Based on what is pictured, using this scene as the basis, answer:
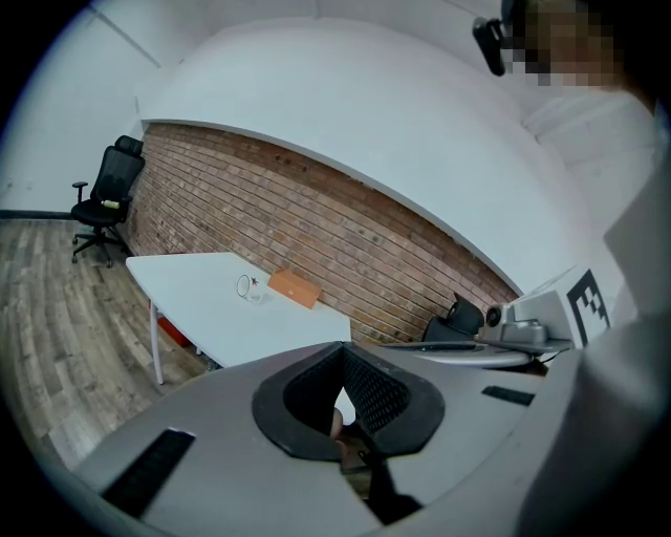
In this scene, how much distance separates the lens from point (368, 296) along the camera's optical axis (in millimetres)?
836

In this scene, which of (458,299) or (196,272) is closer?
(196,272)

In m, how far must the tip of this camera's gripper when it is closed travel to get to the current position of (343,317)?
0.73

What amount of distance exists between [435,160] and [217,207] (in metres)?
1.25

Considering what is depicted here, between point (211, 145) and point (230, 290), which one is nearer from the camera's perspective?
point (230, 290)

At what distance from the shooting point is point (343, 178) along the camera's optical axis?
0.78 m

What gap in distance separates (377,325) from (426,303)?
30.6 cm

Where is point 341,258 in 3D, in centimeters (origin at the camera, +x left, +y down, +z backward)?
(-1.5, -4.6, -82.1)

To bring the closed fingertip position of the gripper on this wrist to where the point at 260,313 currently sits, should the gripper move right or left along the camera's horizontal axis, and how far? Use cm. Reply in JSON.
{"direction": "left", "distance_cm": 26.8}

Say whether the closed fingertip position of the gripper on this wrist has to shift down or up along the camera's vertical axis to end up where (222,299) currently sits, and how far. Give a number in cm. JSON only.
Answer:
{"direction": "down", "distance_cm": 4.9}

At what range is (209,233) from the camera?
0.83m

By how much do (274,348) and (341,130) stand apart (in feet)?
3.03

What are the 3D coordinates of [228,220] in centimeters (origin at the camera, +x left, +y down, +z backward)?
(66.1, -27.9, -81.8)

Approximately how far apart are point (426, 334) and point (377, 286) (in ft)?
1.11

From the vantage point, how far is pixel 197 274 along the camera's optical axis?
1.508ft

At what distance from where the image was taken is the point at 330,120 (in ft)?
2.02

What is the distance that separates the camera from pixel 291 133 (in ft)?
2.06

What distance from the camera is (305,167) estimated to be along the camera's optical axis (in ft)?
2.56

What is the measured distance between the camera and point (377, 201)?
78.7 centimetres

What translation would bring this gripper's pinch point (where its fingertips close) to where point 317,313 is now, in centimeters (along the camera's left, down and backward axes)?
(10.5, 15.7, -59.7)

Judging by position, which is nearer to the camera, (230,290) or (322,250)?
(230,290)

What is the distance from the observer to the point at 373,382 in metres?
0.07

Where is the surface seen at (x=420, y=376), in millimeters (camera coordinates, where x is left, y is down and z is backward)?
(-37, 49, -59)

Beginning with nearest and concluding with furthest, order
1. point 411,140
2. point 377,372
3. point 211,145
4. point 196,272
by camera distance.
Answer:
point 377,372
point 196,272
point 411,140
point 211,145

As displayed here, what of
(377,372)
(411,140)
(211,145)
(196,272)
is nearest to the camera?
(377,372)

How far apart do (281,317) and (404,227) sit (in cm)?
72.7

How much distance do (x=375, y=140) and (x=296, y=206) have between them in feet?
1.70
